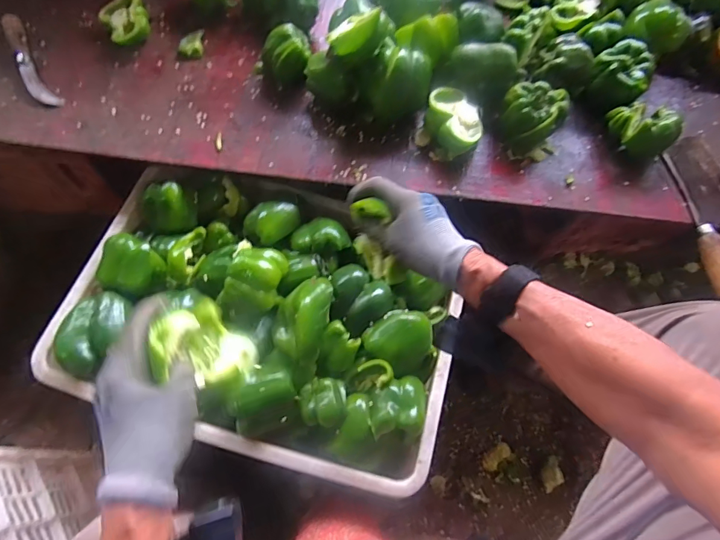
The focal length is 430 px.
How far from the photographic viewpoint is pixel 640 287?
98.3 centimetres

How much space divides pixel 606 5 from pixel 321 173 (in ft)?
1.744

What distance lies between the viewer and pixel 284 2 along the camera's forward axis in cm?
67.4

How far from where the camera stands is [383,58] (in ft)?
1.944

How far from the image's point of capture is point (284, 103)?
65.8 cm

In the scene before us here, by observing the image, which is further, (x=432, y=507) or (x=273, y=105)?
(x=432, y=507)

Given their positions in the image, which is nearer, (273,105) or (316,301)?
(316,301)

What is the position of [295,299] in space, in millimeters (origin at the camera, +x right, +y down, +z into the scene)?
(-81, 38, 542)

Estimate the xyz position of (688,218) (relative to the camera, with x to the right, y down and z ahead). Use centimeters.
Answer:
(46.3, -7.3, 60.5)

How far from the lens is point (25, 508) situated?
1.669 ft

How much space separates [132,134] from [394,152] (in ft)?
1.235

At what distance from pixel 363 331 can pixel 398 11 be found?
1.677 feet

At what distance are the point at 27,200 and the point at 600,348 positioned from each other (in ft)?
3.373

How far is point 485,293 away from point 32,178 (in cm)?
88.5

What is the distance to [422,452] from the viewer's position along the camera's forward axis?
0.523 meters

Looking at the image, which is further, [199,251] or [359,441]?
[199,251]

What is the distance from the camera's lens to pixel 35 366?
533mm

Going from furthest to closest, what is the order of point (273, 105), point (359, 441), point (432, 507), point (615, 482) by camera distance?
point (432, 507) → point (273, 105) → point (359, 441) → point (615, 482)

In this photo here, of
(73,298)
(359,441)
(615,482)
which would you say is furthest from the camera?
(73,298)

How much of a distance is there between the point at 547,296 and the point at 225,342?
290 millimetres

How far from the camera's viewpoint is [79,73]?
2.216 ft

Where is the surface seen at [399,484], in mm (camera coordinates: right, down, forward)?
(46, 251, 503)

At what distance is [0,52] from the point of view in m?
0.701
